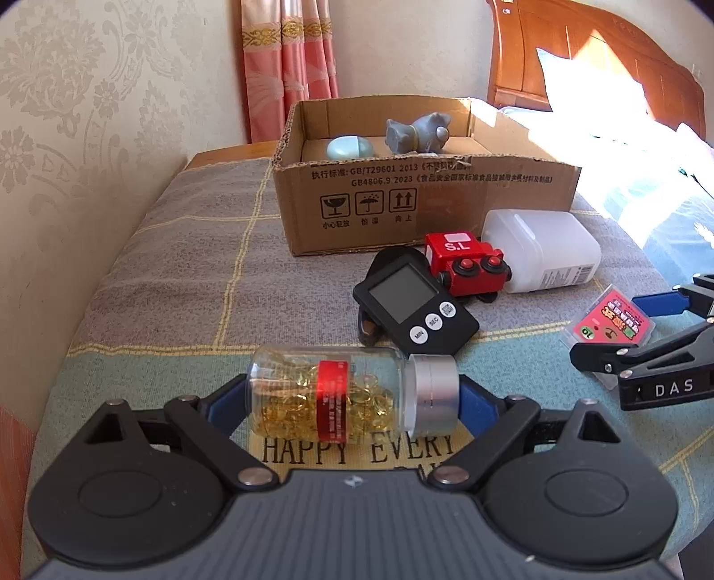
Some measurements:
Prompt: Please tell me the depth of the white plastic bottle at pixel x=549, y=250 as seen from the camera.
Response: 0.201 meters

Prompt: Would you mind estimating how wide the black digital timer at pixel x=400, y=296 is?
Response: 0.068 meters

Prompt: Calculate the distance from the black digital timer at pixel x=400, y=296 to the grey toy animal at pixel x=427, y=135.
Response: 0.224 meters

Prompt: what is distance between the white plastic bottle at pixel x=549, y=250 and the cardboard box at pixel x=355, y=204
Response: 0.141 meters

